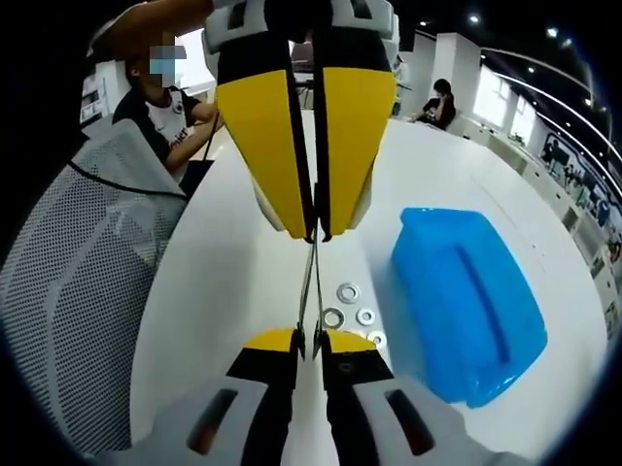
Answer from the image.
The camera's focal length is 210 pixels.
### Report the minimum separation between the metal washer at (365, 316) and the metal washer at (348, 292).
0.3 in

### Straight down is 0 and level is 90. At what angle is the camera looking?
45°

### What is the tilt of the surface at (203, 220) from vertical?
90°

